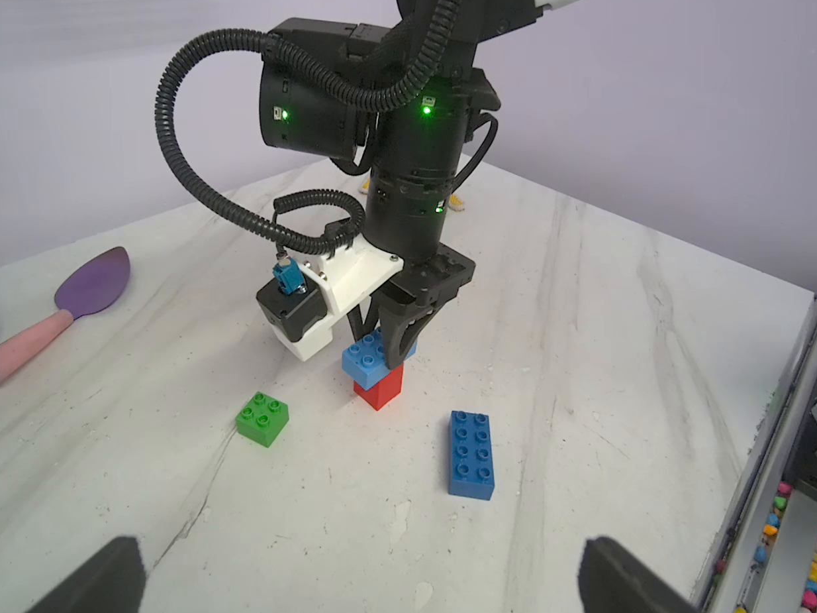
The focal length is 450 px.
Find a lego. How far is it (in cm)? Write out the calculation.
Position in the image: (468, 427)
Opposite edges: (471, 413), (471, 497)
Span in pixels = 497 − 413 = 84 px
Actual span ≈ 6.6 cm
Distance = focal length × actual span / span in pixels = 450 × 6.6 / 84 = 35.4 cm
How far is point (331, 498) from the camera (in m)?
0.347
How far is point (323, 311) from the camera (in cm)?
29.0
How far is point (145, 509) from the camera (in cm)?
33.2
